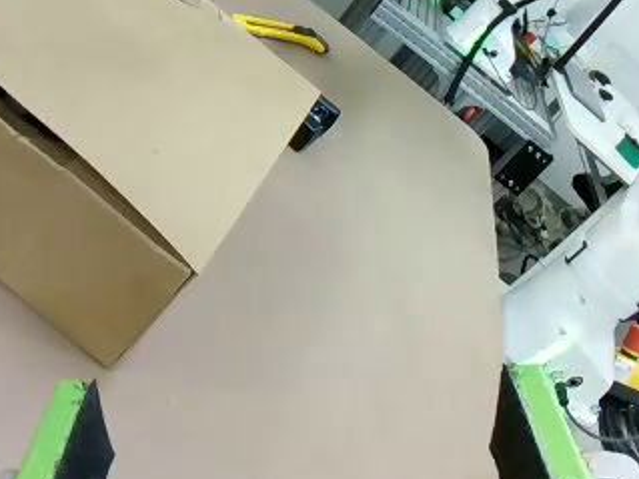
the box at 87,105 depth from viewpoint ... 0.331 meters.
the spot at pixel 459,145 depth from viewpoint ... 0.872 meters.
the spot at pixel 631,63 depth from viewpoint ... 3.369 meters.
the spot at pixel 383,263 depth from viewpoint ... 0.583 meters.
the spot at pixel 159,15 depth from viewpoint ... 0.438 meters.
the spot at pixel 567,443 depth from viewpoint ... 0.114 meters.
